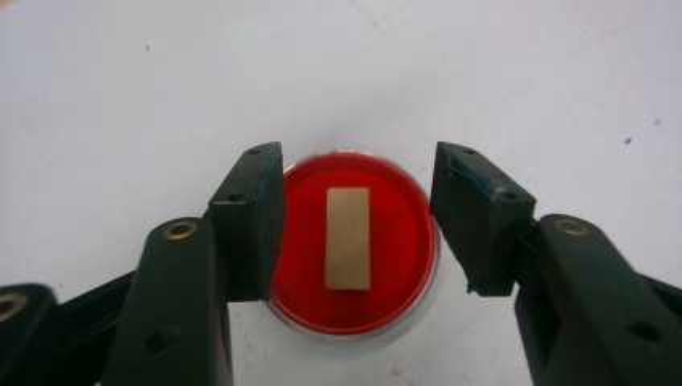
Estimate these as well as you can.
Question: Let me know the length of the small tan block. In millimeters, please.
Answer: Approx. 36mm

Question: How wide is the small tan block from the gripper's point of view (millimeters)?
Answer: Approx. 14mm

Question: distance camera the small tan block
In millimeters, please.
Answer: Approx. 121mm

